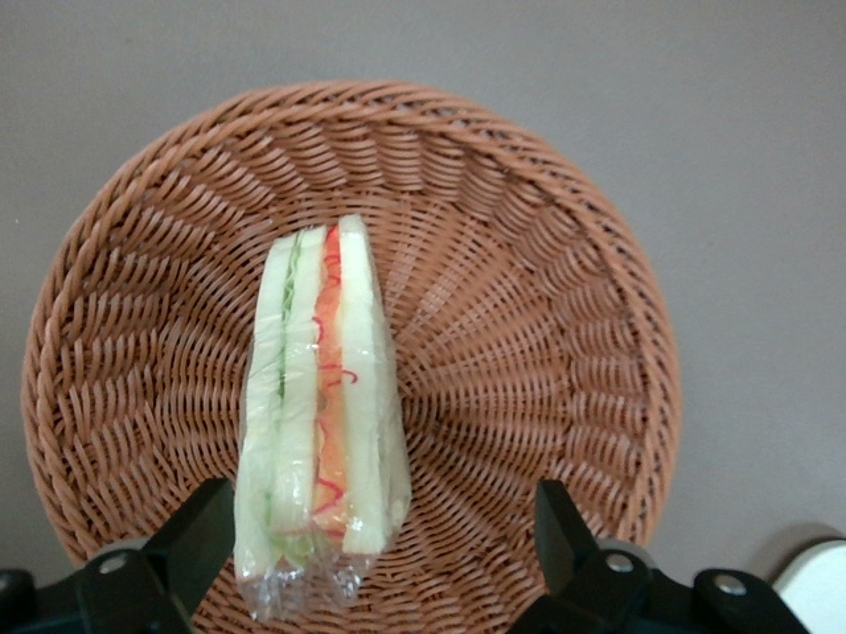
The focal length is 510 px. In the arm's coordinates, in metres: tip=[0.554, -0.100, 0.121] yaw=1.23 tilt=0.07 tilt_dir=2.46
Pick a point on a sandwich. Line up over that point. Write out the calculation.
Sandwich: at (320, 423)
Spot straight below the gripper: (389, 475)
Gap right in the picture ≈ -0.024 m
Gap up in the picture ≈ 0.017 m
Picture right, in the arm's axes = (cos(yaw), sin(yaw)) = (cos(1.23), sin(1.23)) = (0.334, 0.942)
Picture up, in the arm's axes = (-sin(yaw), cos(yaw)) = (-0.942, 0.334)
Move = gap right × picture right + gap up × picture up = -0.024 × (0.334, 0.942) + 0.017 × (-0.942, 0.334) = (-0.024, -0.017) m
Target = tip + move = (0.554, -0.100) + (-0.024, -0.017) = (0.530, -0.117) m
Distance to move = √((-0.024)² + (-0.017)²) = 0.029 m
Already lined up (within 0.02 m)? 0.029 ≥ 0.02, so no
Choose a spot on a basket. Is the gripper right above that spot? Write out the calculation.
Basket: at (529, 318)
Spot straight below the gripper: (389, 475)
Gap right in the picture ≈ 0.068 m
Gap up in the picture ≈ 0.043 m
Picture right, in the arm's axes = (cos(yaw), sin(yaw)) = (cos(1.23), sin(1.23)) = (0.334, 0.942)
Picture up, in the arm's axes = (-sin(yaw), cos(yaw)) = (-0.942, 0.334)
Move = gap right × picture right + gap up × picture up = 0.068 × (0.334, 0.942) + 0.043 × (-0.942, 0.334) = (-0.018, 0.078) m
Target = tip + move = (0.554, -0.100) + (-0.018, 0.078) = (0.536, -0.022) m
Distance to move = √((-0.018)² + 0.078²) = 0.080 m
Lined up (within 0.02 m)? 0.080 ≥ 0.02, so no
